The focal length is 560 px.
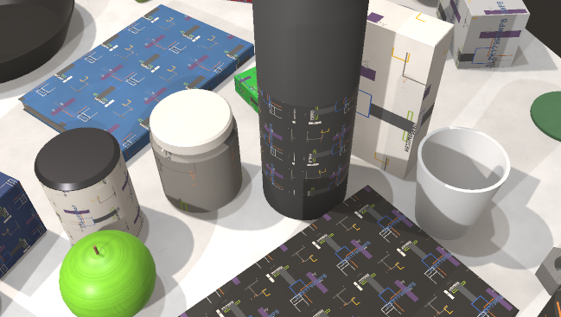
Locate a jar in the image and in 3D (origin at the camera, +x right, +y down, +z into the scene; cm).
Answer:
(196, 149), at (-7.5, -0.8, 49.5)

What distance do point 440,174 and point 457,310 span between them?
144 mm

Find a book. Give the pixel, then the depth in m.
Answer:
(137,76), 0.686 m

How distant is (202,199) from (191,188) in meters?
0.02

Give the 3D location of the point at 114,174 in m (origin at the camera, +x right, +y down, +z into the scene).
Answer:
(-0.143, 0.014, 0.472)

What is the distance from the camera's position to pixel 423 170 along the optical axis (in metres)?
0.49

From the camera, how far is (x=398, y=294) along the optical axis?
47.0 cm

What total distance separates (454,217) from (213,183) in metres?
0.22

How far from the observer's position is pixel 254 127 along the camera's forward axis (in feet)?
2.13

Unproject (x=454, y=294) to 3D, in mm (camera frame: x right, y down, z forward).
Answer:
(145, 114, 470)

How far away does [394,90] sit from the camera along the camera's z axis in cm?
52.0

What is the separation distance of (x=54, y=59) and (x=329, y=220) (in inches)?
18.07

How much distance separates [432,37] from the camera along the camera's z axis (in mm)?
470

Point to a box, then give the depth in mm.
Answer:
[481,14], 655 mm

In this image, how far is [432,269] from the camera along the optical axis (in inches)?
19.11

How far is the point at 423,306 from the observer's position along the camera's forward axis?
0.46 meters

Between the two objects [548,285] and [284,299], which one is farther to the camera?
[548,285]

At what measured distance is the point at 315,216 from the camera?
55.6 centimetres
